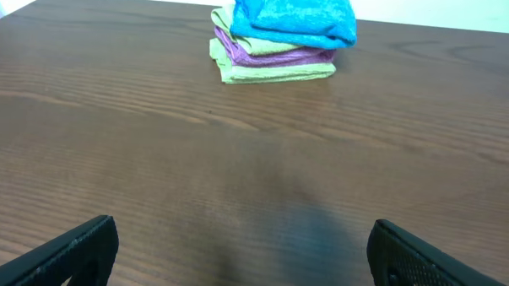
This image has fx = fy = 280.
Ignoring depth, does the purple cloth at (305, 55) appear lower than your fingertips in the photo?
no
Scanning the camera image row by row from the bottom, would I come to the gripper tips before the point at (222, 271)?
no
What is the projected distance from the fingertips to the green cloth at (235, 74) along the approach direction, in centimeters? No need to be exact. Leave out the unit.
29
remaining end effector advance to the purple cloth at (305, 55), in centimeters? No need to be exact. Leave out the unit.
30
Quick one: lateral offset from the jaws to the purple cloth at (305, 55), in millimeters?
84 right
